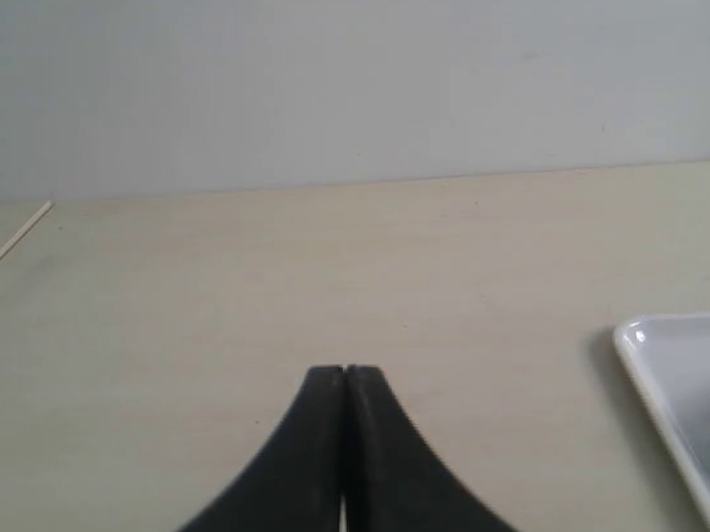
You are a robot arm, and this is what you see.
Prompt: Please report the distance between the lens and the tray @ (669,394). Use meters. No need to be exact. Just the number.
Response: 0.39

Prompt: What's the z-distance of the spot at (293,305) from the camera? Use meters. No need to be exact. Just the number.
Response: 0.50

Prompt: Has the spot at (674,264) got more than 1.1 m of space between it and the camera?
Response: No.

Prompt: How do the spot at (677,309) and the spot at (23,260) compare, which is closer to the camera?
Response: spot at (677,309)

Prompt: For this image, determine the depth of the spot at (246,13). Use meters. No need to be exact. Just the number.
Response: 0.59

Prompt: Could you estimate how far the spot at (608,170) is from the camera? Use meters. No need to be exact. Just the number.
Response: 0.67

